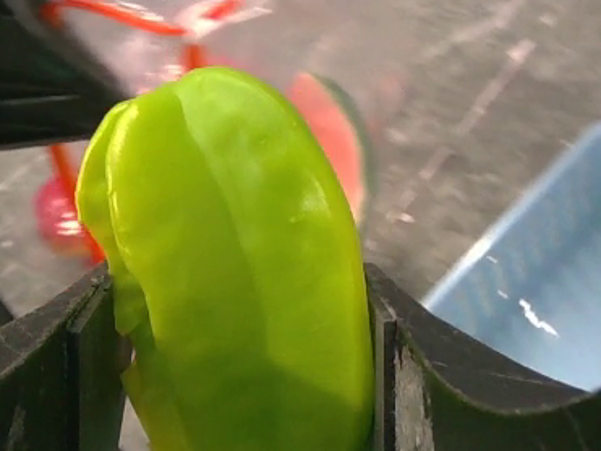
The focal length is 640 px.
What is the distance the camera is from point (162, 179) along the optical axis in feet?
0.357

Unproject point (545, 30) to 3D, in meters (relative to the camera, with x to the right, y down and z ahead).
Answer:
(0.190, -0.152, 0.495)

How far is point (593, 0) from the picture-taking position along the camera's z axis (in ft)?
1.617

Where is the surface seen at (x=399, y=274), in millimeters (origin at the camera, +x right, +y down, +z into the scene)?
(67, 33, 443)

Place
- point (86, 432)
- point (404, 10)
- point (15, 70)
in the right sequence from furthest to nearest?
point (404, 10)
point (15, 70)
point (86, 432)

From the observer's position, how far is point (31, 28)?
24.7 centimetres

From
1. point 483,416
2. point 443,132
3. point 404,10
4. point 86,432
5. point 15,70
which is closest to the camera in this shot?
point 483,416

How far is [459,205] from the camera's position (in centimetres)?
45.2

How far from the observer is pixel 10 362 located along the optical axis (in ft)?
0.265

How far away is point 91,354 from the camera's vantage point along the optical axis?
0.103m

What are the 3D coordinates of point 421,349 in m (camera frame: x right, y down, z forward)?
(0.017, 0.018, 0.094)

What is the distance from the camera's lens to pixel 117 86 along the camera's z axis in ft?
0.945

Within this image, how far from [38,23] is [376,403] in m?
0.209

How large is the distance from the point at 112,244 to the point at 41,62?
0.174 m

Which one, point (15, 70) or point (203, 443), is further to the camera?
point (15, 70)

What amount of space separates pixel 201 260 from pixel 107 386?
30 mm

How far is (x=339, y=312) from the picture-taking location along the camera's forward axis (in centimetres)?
11.6

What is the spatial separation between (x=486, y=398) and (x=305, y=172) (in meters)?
0.055

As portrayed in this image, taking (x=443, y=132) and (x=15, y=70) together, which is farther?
(x=443, y=132)

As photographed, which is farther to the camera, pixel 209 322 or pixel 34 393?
pixel 209 322

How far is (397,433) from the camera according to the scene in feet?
0.360

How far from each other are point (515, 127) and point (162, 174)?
404 mm
